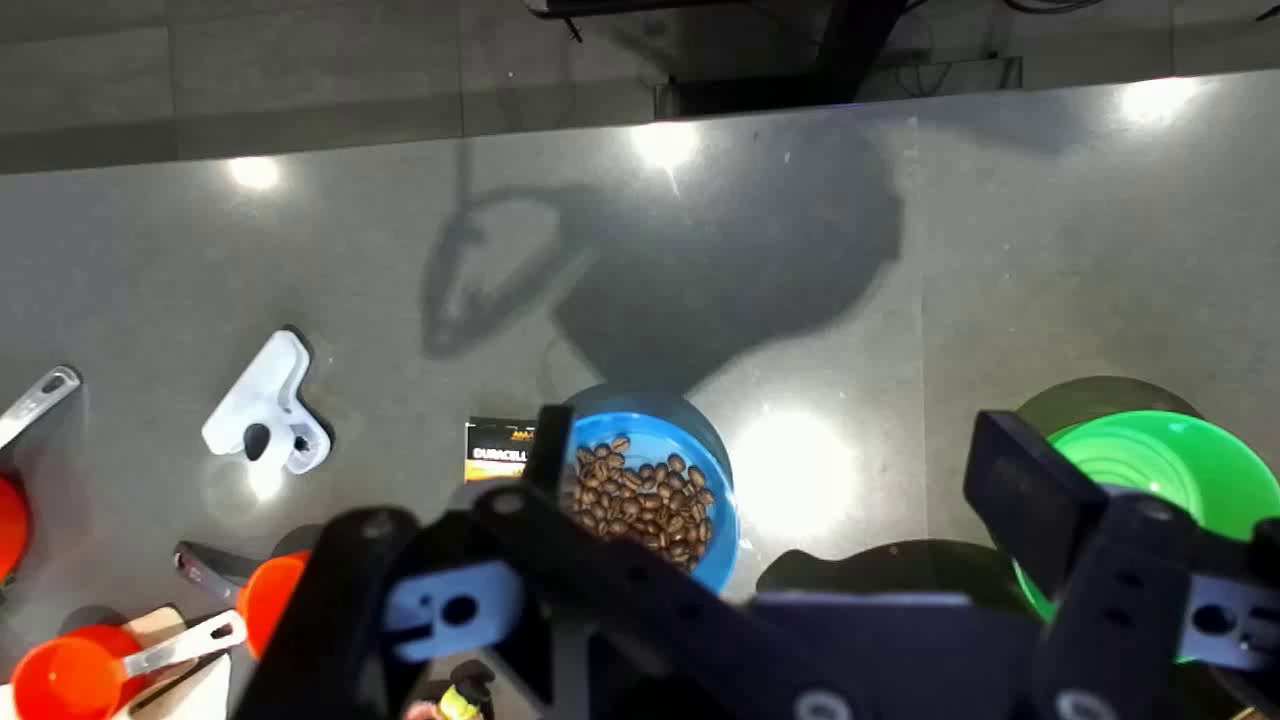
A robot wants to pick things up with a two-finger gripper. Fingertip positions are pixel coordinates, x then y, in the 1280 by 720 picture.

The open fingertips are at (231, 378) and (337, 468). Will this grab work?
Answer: Yes

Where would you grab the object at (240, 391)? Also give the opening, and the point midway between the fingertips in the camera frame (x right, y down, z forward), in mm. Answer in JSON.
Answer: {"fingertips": [[237, 369], [340, 465]], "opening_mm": 90, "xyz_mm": [-222, 34, 459]}

